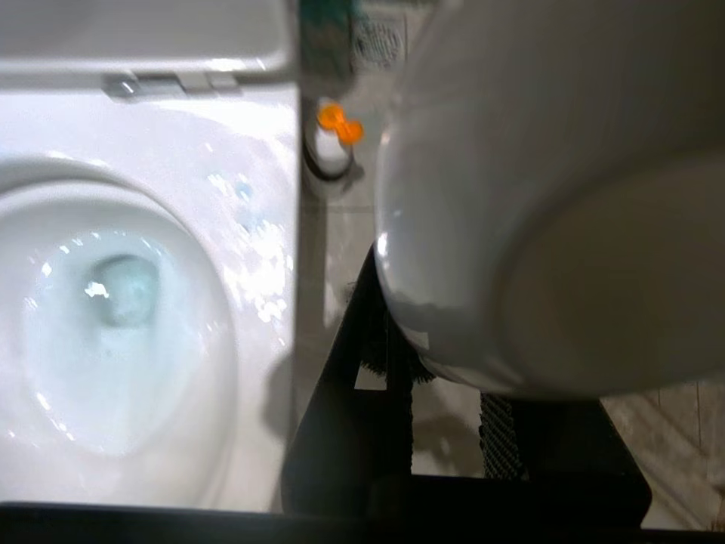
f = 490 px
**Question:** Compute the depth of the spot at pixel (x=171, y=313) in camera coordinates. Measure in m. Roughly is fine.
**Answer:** 0.55 meters

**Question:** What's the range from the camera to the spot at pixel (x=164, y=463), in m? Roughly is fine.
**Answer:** 0.51 meters

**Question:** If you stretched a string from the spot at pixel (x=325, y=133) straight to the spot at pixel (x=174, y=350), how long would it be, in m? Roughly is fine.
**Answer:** 0.30 meters

